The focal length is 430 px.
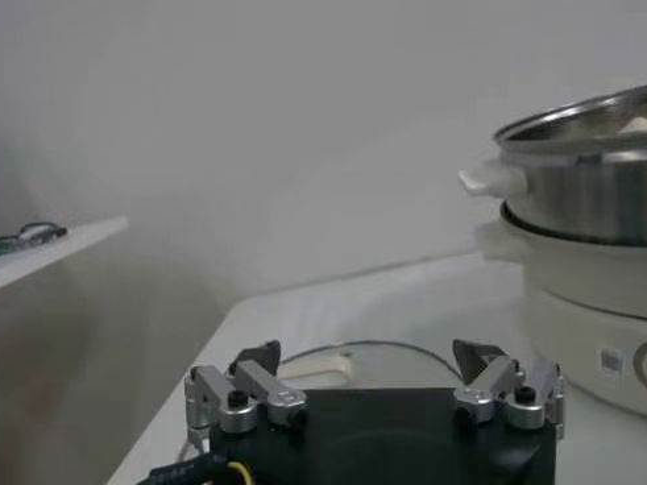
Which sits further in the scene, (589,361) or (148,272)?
(148,272)

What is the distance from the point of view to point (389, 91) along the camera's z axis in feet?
2.20

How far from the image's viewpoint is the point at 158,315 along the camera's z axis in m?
0.83

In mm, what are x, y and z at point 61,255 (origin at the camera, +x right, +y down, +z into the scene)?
(-317, 15, 537)

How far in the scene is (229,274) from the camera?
0.79 meters

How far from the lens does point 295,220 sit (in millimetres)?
747

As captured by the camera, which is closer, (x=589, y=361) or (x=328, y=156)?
(x=589, y=361)

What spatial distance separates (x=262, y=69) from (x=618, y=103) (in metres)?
0.49

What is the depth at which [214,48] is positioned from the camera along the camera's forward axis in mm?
685

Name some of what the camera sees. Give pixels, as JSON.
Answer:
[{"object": "cover", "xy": [355, 363]}]

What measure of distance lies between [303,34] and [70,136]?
431mm

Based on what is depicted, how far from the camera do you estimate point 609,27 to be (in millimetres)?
604

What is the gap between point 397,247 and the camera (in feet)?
2.43

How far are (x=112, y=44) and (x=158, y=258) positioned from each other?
0.36m

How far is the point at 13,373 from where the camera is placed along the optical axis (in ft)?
2.96

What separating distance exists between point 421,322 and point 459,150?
0.979ft

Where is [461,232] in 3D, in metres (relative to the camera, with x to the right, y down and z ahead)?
(0.234, -0.017, 0.720)

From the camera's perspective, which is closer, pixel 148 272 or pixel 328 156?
pixel 328 156
